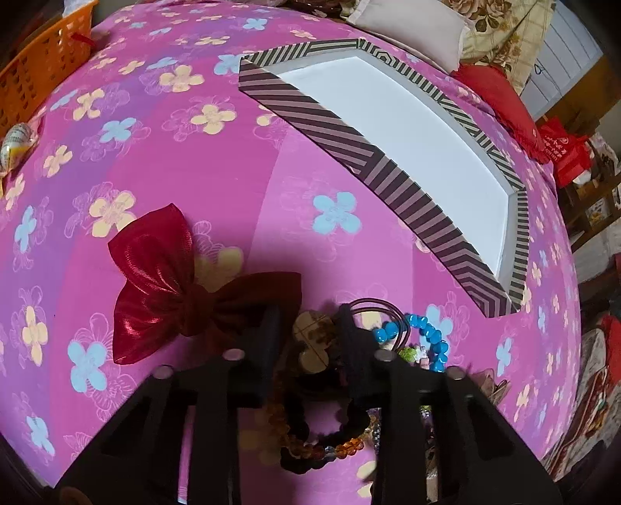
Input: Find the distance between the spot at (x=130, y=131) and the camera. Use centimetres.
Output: 14
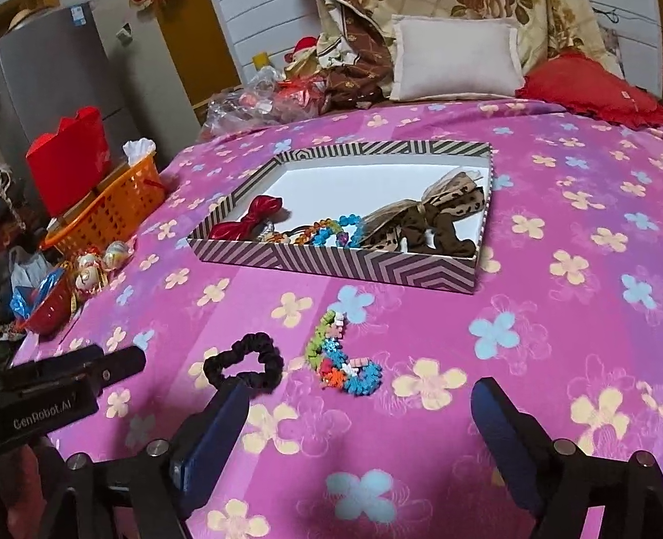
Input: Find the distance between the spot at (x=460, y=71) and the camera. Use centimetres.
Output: 73
